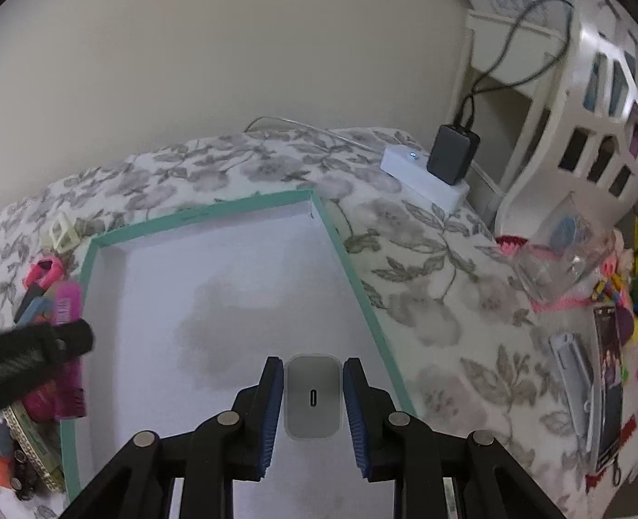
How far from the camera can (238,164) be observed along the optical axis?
1.144ft

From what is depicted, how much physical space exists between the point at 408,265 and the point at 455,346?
0.085 m

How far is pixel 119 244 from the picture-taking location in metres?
0.229

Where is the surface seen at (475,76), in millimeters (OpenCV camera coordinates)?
(297, -359, 393)

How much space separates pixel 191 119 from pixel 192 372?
413 mm

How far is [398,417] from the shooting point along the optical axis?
0.073 m

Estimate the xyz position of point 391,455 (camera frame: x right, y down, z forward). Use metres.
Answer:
(0.021, 0.052, 0.061)

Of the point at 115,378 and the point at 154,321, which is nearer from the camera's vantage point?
the point at 115,378

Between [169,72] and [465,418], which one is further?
[169,72]

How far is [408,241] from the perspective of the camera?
27.3 cm

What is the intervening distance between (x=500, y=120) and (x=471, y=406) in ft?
1.998

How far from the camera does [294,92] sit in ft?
1.347

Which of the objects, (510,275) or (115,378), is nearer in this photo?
(115,378)

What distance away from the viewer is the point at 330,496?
124 mm

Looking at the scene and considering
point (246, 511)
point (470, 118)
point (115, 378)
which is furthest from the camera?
point (470, 118)

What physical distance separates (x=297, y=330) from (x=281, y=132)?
342 mm

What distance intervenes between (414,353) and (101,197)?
0.430 meters

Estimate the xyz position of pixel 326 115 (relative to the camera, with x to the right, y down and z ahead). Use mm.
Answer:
(14, -254, 450)

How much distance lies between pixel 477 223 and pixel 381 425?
0.310m

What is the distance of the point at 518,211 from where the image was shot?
0.289 meters

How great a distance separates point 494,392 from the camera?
0.173m

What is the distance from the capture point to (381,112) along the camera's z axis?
461 millimetres

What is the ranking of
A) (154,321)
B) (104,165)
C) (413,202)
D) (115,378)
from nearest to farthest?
(115,378)
(154,321)
(413,202)
(104,165)
